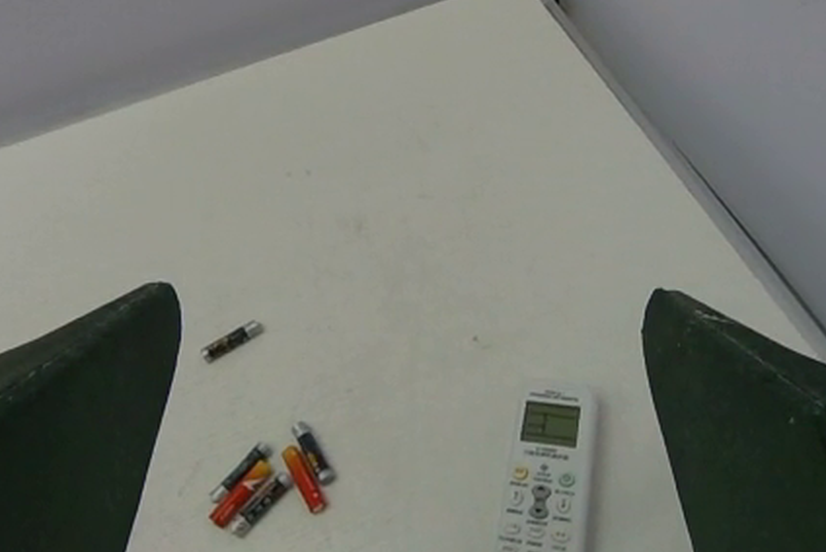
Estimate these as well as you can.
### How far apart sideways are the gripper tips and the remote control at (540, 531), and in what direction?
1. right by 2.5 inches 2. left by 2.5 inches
1.

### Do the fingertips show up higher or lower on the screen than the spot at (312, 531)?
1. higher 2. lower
1.

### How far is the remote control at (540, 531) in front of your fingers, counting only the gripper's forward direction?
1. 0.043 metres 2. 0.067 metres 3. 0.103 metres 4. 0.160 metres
1.

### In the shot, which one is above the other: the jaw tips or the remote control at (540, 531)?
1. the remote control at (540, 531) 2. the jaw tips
2.

